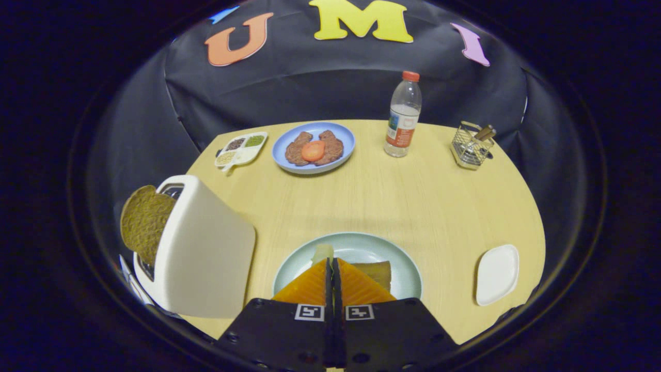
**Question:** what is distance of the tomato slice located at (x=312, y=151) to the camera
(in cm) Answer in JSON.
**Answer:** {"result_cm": 37.8}

